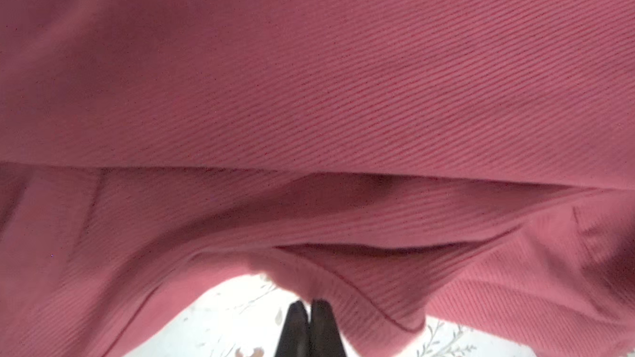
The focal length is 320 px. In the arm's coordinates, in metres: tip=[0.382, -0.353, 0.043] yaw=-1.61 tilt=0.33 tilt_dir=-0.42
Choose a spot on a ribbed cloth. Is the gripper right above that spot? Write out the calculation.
Ribbed cloth: pixel (214, 76)
Where the gripper would land: (305, 280)
Gap right in the picture ≈ -0.027 m
Gap up in the picture ≈ 0.067 m
Picture right, in the arm's axes = (cos(yaw), sin(yaw)) = (cos(-1.61), sin(-1.61)) = (-0.039, -0.999)
Picture up, in the arm's axes = (-sin(yaw), cos(yaw)) = (0.999, -0.039)
Move = gap right × picture right + gap up × picture up = -0.027 × (-0.039, -0.999) + 0.067 × (0.999, -0.039) = (0.068, 0.024) m
New position = tip + move = (0.382, -0.353) + (0.068, 0.024) = (0.450, -0.329) m
Length of the move = √(0.068² + 0.024²) = 0.072 m
Lined up (within 0.02 m)? 0.072 ≥ 0.02, so no
